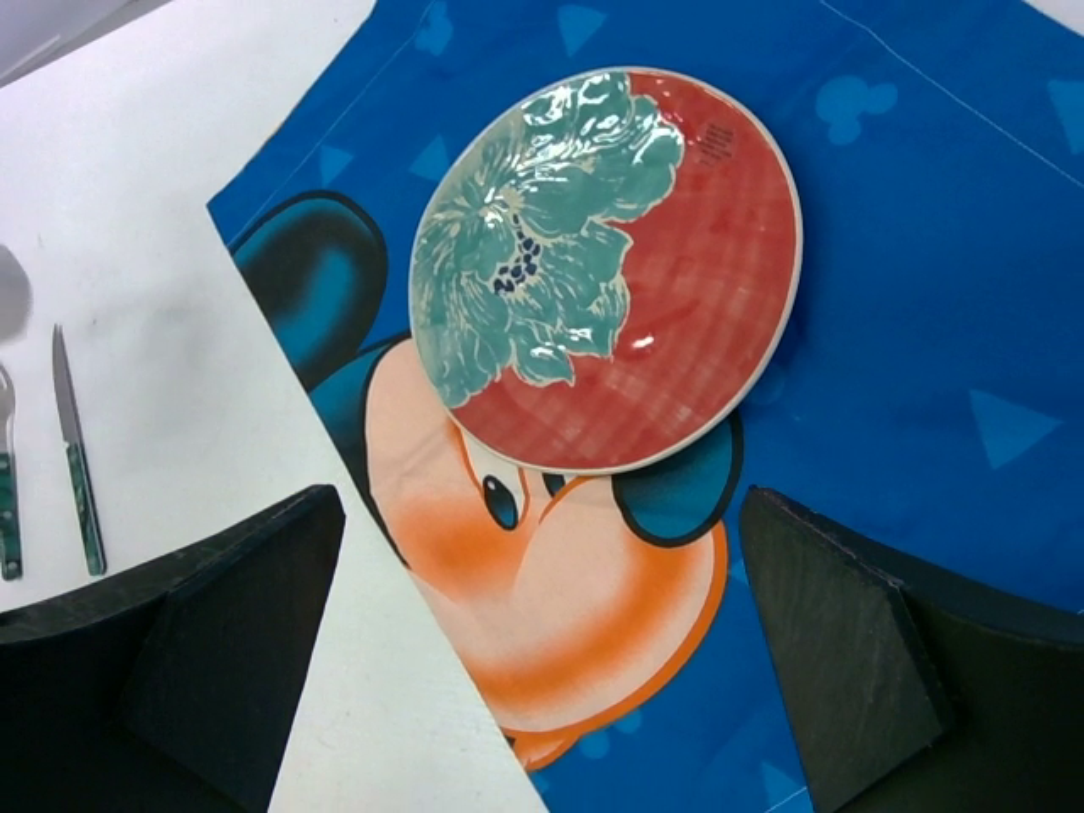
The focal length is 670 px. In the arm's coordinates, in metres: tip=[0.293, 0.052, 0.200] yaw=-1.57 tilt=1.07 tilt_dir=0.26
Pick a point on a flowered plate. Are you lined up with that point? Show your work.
Flowered plate: at (610, 263)
Where the gripper would land if lowered vertically: (713, 503)
Gap right in the image ≈ -0.047 m
Gap up in the image ≈ 0.126 m
Image right, in the arm's axes = (cos(yaw), sin(yaw)) = (cos(-1.57), sin(-1.57)) = (0.001, -1.000)
Image up, in the arm's axes = (-sin(yaw), cos(yaw)) = (1.000, 0.001)
Move = gap right · image right + gap up · image up = -0.047 · (0.001, -1.000) + 0.126 · (1.000, 0.001) = (0.126, 0.047) m
Goal = tip + move = (0.293, 0.052) + (0.126, 0.047) = (0.419, 0.099) m
Distance to move = √(0.126² + 0.047²) = 0.134 m
Lined up (within 0.02 m)? 0.134 ≥ 0.02, so no
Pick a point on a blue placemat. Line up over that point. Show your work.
Blue placemat: at (915, 288)
Where the gripper would land if lowered vertically: (713, 503)
Gap right in the image ≈ 0.094 m
Gap up in the image ≈ 0.094 m
Image right, in the arm's axes = (cos(yaw), sin(yaw)) = (cos(-1.57), sin(-1.57)) = (0.001, -1.000)
Image up, in the arm's axes = (-sin(yaw), cos(yaw)) = (1.000, 0.001)
Move = gap right · image right + gap up · image up = 0.094 · (0.001, -1.000) + 0.094 · (1.000, 0.001) = (0.094, -0.094) m
Goal = tip + move = (0.293, 0.052) + (0.094, -0.094) = (0.387, -0.042) m
Distance to move = √(0.094² + (-0.094)²) = 0.133 m
Lined up to begin with (within 0.02 m)? 0.133 ≥ 0.02, so no
